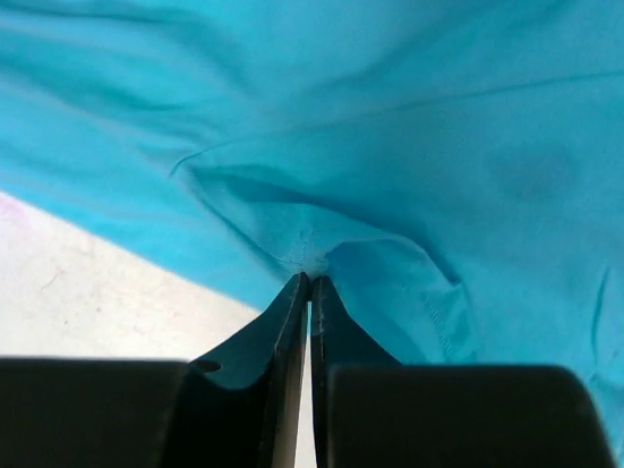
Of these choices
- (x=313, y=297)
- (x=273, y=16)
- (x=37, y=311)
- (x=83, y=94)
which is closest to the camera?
(x=313, y=297)

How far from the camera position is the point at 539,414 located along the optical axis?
0.032m

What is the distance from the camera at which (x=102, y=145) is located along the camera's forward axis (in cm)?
21.0

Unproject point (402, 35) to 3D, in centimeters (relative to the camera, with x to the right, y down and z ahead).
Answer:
(2.9, -6.4, 14.2)

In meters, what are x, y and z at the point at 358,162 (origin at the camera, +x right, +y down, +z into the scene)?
(0.018, -0.027, 0.171)

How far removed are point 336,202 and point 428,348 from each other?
78 mm

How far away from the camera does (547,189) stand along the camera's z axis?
150 mm

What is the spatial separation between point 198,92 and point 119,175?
0.066 m

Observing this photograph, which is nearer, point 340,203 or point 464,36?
point 464,36

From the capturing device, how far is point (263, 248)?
0.201m

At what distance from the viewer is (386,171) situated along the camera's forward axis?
0.552 feet

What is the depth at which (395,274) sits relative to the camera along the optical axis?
187 millimetres

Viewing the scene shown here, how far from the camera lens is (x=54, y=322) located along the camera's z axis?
12.53 inches

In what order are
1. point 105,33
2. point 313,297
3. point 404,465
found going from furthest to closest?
point 105,33 → point 313,297 → point 404,465

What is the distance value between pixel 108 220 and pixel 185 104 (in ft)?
0.287

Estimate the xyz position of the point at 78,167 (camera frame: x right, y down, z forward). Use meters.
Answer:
(-0.115, -0.033, 0.222)

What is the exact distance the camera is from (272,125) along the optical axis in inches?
6.90

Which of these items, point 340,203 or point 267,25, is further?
point 340,203

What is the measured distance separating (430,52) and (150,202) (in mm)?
145

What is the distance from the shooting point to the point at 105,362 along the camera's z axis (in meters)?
0.035

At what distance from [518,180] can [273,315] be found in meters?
0.101

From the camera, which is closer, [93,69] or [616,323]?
[616,323]
